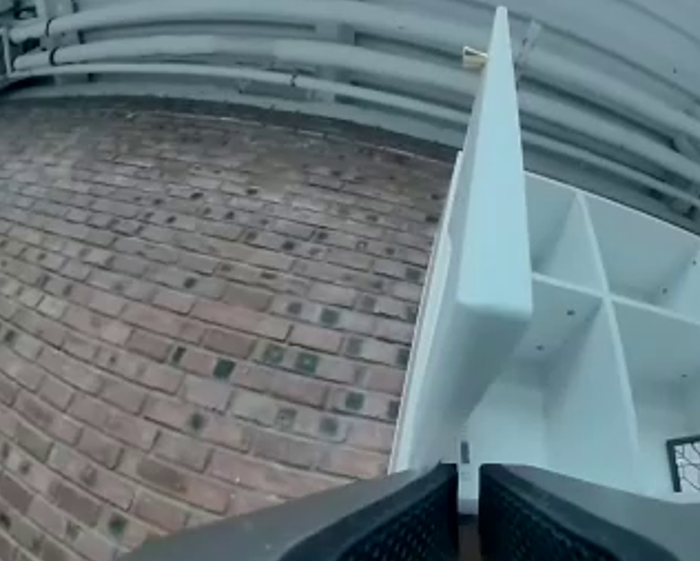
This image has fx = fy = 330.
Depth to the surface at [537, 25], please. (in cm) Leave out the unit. 86.1
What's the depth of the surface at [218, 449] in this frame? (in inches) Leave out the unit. 23.0
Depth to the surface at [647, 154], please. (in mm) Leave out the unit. 916
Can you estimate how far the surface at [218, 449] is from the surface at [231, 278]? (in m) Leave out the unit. 0.388
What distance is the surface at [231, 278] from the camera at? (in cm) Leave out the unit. 83.0
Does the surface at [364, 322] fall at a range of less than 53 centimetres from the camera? no
